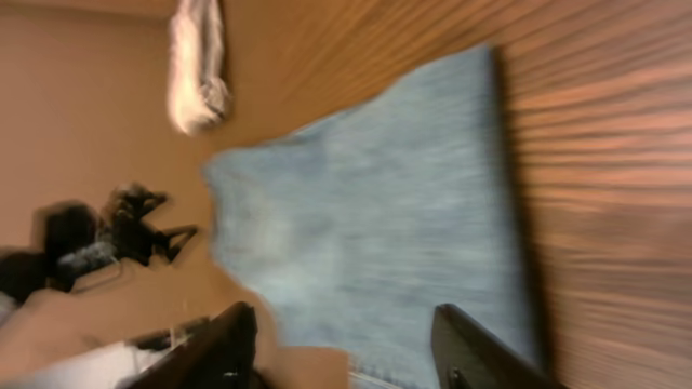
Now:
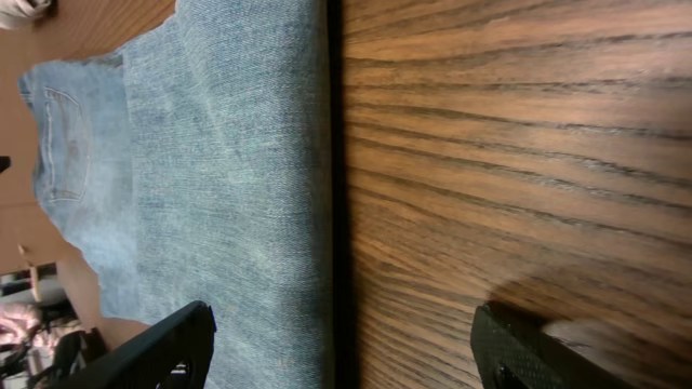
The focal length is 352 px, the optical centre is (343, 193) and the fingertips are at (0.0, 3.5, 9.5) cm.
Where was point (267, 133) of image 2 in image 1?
[473, 166]
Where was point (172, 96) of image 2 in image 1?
[371, 156]
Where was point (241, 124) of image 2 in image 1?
[447, 164]
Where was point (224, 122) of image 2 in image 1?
[427, 166]
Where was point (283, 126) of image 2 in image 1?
[486, 160]
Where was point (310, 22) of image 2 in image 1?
[489, 93]
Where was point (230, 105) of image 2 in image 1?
[437, 153]
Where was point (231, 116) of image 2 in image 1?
[437, 160]
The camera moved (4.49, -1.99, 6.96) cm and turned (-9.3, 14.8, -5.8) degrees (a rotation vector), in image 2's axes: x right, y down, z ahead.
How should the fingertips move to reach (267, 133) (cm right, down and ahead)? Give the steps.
In image 1: (473, 166)
Lens distortion: small
Without the rotation = (473, 166) rotated by (9.3, -14.8, 5.8) degrees = (383, 119)
Parallax in x = 383 − 267 = 116 px
Pixels from centre = 383 − 343 = 40 px
Depth = (focal length × move right − pixels from centre × move ahead) / parallax = (352 × 4.49 − 40 × 6.96) / 116 = (1580.48 − 278.4) / 116 = 1302.08 / 116 = 11.2 cm
Right of the camera = (x − centre x) × depth / focal length = (267 − 343) × 11.2 / 352 = -2.4 cm
Down from the camera = (y − centre y) × depth / focal length = (133 − 193) × 11.2 / 352 = -1.9 cm
Offset = (right, down, depth) − fingertips = (-2.4, -1.9, 11.2) − (0.0, 3.5, 9.5) = (-2.4, -5.4, 1.7) cm
Between the fingers? no
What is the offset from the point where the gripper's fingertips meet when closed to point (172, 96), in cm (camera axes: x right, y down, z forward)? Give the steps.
In image 1: (371, 156)
Lens distortion: small
Without the rotation = (371, 156) rotated by (9.3, -14.8, 5.8) degrees = (286, 94)
Parallax in x = 286 − 172 = 114 px
Pixels from centre = 286 − 343 = -57 px
Depth = (focal length × move right − pixels from centre × move ahead) / parallax = (352 × 4.49 − (-57) × 6.96) / 114 = (1580.48 − (-396.72)) / 114 = 1977.2 / 114 = 17.3 cm
Right of the camera = (x − centre x) × depth / focal length = (172 − 343) × 17.3 / 352 = -8.4 cm
Down from the camera = (y − centre y) × depth / focal length = (96 − 193) × 17.3 / 352 = -4.8 cm
Offset = (right, down, depth) − fingertips = (-8.4, -4.8, 17.3) − (0.0, 3.5, 9.5) = (-8.4, -8.3, 7.8) cm
Between the fingers? no
